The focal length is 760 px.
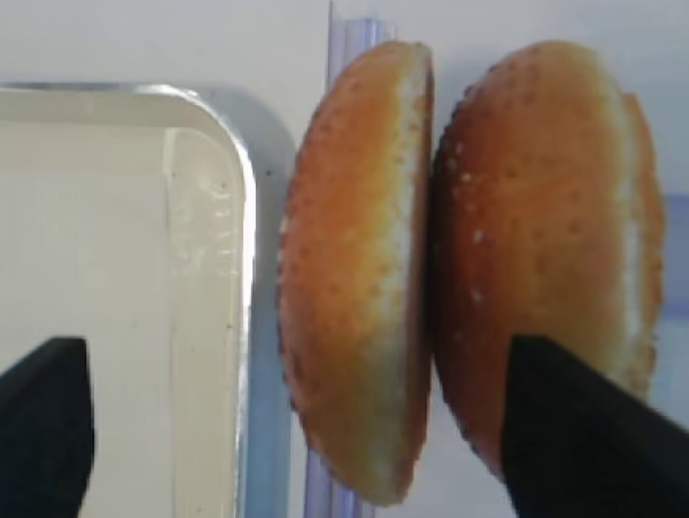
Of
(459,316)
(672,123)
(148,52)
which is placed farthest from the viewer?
(148,52)

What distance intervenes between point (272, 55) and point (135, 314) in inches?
3.65

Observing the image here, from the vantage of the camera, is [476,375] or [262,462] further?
[262,462]

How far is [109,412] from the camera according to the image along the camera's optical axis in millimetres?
249

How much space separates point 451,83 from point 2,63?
0.143m

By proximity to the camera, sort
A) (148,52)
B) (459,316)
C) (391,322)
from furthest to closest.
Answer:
(148,52), (459,316), (391,322)

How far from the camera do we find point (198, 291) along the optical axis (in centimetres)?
24.0

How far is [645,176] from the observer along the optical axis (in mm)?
128

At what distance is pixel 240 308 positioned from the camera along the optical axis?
0.235m

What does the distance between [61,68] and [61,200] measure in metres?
0.042

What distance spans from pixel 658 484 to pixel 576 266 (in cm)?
5.3

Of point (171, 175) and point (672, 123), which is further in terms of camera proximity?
point (171, 175)

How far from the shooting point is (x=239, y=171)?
0.229 metres

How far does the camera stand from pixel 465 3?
217 millimetres

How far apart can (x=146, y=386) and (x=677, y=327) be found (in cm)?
15.9

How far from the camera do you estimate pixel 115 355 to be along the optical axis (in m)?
0.246

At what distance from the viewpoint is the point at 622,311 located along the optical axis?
12.6 cm

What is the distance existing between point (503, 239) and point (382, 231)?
24 millimetres

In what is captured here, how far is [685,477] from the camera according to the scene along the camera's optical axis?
81mm

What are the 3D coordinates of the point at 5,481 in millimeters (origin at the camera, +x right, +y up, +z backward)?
(-40, -26, -90)

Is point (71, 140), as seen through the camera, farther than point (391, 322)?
Yes

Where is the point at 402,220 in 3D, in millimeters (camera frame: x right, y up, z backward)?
(9, 6, -125)

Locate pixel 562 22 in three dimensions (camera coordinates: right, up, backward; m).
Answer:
(0.060, 0.065, -0.214)
